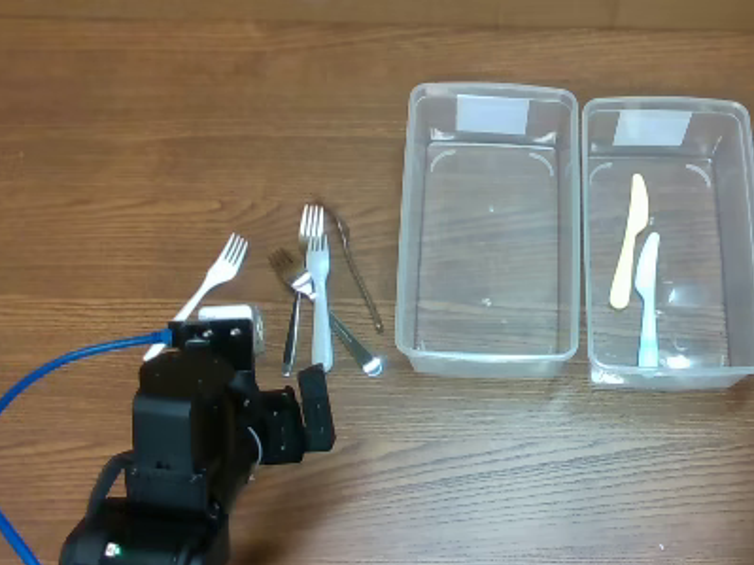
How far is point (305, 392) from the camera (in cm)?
68.4
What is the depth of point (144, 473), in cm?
54.0
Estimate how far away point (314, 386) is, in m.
0.682
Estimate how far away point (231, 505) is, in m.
0.588
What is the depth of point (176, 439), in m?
0.529
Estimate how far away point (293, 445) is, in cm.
67.3
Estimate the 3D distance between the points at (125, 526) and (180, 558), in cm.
4.1
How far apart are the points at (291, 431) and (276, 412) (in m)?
0.019
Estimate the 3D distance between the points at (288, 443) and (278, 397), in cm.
4.0
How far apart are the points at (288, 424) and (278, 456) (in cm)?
3.1
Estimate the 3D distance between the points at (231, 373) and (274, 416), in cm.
11.4
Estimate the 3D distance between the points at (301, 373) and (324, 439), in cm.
5.8
